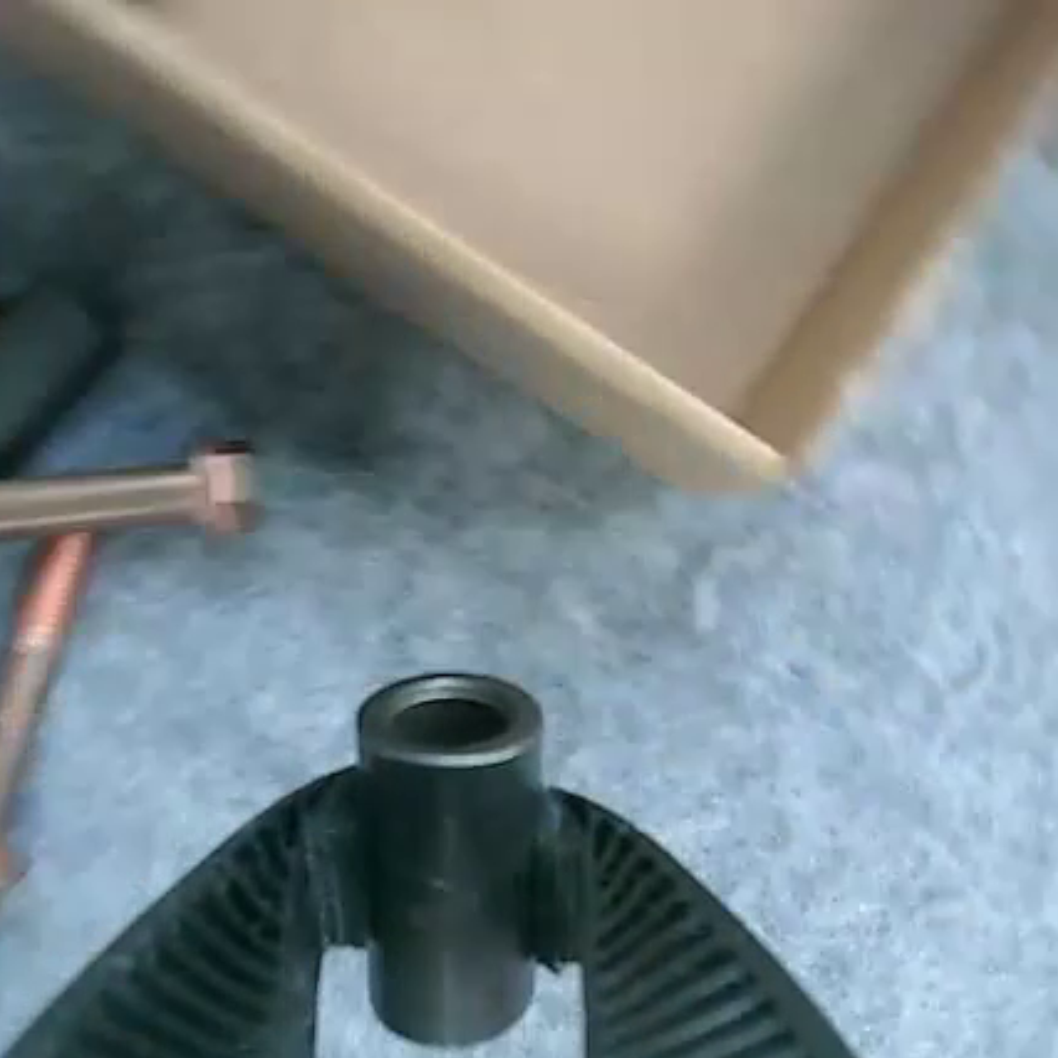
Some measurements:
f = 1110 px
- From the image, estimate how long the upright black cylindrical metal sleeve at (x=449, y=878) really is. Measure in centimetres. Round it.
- 4 centimetres.
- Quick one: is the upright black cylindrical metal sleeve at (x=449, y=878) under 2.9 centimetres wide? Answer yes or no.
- Yes.
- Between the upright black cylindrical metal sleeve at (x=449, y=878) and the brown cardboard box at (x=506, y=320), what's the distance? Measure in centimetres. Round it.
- 8 centimetres.
